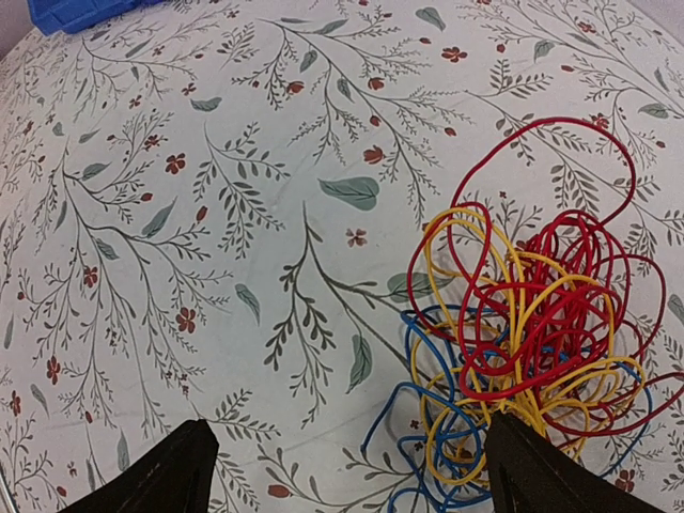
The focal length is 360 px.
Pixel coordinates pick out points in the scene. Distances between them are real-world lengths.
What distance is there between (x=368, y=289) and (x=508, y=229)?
0.257 ft

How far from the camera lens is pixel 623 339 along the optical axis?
0.15 meters

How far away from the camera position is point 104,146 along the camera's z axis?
0.24 meters

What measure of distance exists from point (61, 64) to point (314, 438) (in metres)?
0.48

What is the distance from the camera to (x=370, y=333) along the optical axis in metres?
0.17

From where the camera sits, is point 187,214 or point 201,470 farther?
point 187,214

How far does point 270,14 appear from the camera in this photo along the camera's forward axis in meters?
0.26

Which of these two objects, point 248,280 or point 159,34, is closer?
point 248,280

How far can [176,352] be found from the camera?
0.18 meters

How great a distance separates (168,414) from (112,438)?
0.05 m

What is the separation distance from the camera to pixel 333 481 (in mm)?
149

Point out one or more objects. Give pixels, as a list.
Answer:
- tangled cables (524,332)

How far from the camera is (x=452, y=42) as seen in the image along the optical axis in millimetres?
218

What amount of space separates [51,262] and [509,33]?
1.251 ft

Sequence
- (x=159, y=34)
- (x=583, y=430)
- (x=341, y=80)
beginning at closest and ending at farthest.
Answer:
(x=583, y=430)
(x=341, y=80)
(x=159, y=34)

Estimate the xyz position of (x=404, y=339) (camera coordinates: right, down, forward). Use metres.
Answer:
(0.028, 0.040, 0.165)

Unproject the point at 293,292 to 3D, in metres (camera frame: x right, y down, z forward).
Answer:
(-0.025, 0.019, 0.180)

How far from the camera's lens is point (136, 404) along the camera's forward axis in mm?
173
